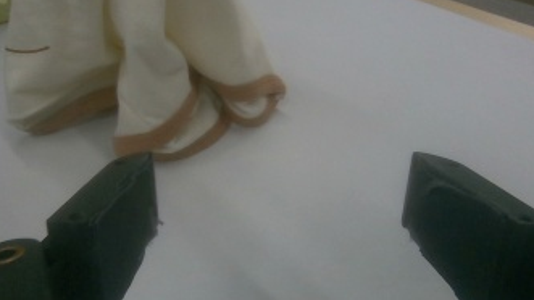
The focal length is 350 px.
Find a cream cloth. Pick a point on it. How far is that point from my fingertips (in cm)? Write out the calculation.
Where the fingertips would meet: pixel (277, 169), depth ≈ 11.2 cm
Cream cloth: pixel (134, 37), depth ≈ 16.7 cm
Forward = object depth − fingertip depth = 16.7 − 11.2 = 5.5 cm
Right of the fingertips ≈ -6.4 cm
Down from the fingertips ≈ -5.9 cm
Distance = √(forward² + right² + down²) = √(5.5² + (-6.4)² + (-5.9)²) = 10.3 cm
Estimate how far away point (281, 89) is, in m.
0.230
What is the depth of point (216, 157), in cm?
21.3
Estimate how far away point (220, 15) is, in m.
0.185
